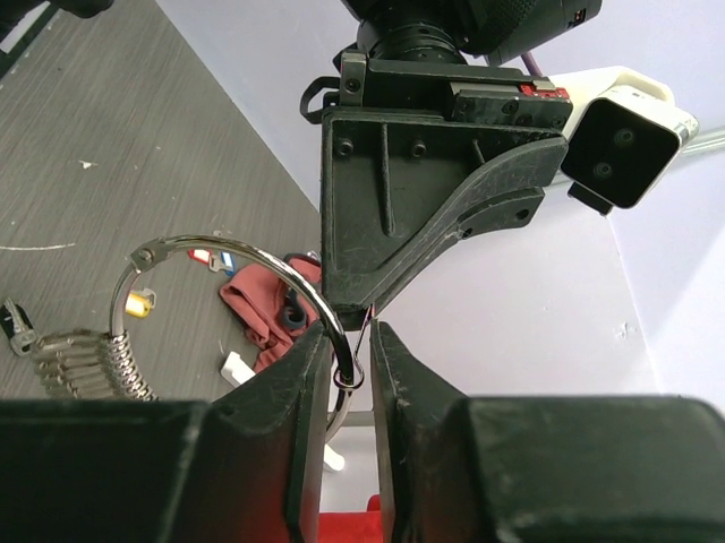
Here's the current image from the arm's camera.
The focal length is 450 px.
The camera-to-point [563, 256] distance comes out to eighty-eight centimetres.
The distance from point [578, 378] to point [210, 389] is sixty centimetres.
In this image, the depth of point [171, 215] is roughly sixty centimetres.
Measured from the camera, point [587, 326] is eighty centimetres away.
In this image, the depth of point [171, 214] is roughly sixty centimetres.
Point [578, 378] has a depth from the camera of seventy-six centimetres.
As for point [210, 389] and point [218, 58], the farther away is point [218, 58].
